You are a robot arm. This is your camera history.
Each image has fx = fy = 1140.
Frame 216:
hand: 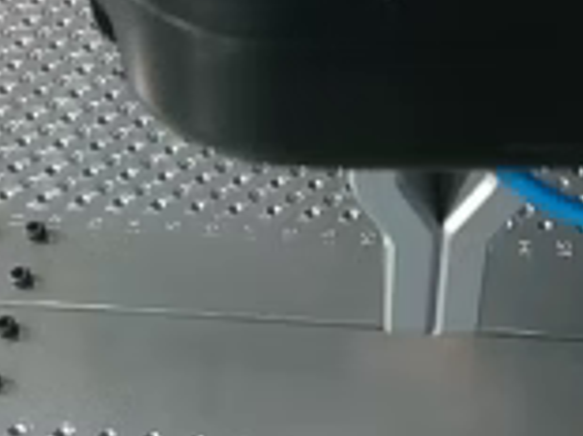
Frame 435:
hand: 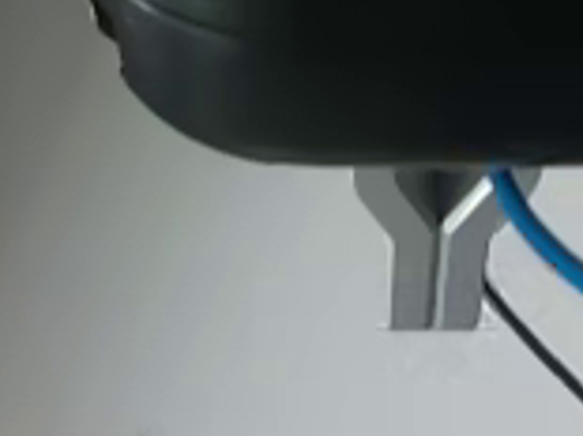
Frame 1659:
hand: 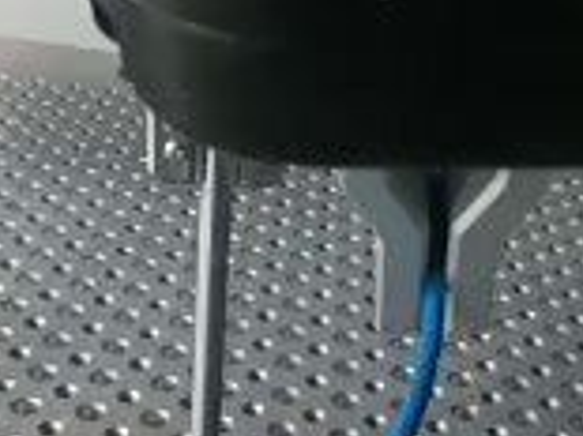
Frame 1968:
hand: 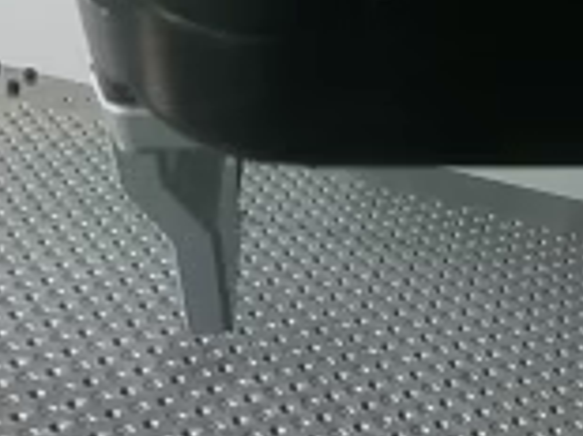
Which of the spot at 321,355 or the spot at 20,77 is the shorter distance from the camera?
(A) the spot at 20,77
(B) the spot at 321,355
B
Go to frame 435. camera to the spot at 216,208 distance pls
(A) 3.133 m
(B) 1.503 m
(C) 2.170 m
B
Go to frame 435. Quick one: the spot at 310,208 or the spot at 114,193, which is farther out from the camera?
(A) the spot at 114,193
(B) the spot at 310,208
A
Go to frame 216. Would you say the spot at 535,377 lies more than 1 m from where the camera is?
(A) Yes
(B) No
B
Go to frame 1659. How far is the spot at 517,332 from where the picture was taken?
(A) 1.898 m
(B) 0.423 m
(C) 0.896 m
B
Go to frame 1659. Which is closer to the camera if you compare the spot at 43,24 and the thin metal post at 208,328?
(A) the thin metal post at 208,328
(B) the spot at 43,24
A
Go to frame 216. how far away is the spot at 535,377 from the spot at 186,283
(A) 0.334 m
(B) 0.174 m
B
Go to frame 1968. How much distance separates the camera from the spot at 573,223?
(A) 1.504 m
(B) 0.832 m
B
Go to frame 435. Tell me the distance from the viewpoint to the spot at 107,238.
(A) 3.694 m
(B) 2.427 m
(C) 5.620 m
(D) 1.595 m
D
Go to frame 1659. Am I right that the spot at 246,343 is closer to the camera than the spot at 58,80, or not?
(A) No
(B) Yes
B
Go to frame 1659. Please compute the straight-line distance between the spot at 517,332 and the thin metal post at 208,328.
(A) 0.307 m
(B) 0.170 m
B
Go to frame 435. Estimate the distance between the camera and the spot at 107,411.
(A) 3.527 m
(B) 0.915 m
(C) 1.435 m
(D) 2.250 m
C
